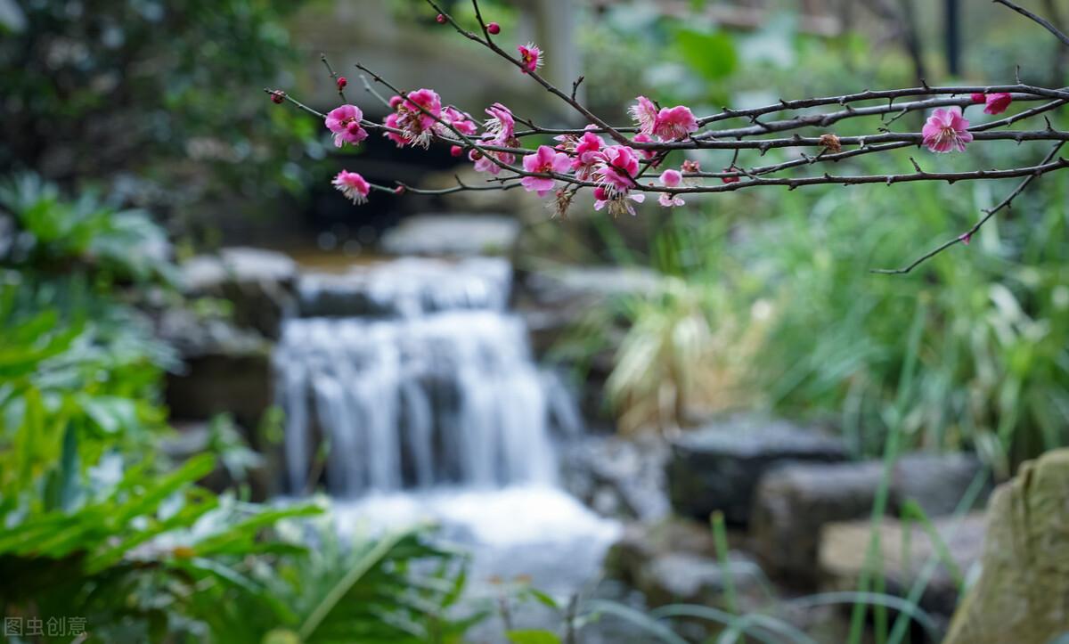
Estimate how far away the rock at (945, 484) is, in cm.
313.9
